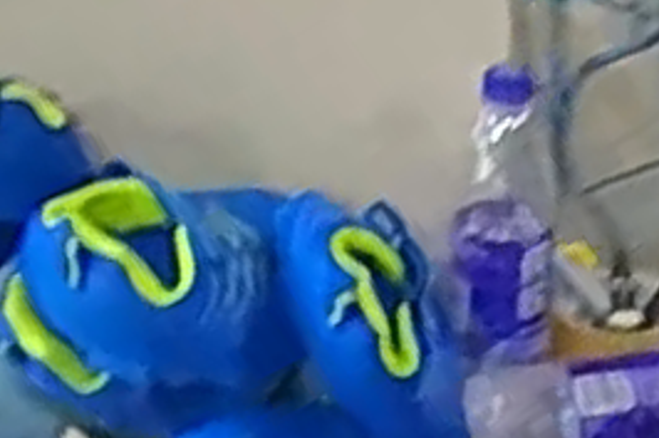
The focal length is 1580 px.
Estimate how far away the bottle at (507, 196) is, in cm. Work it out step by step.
Edge pixels: (502, 64), (500, 363)
Physical span ≈ 18.3 cm
Span in pixels = √((502 − 500)² + (363 − 64)²) = 299 px
Distance = focal length × physical span ÷ span in pixels = 1580 × 18.3 ÷ 299 = 96.7 cm
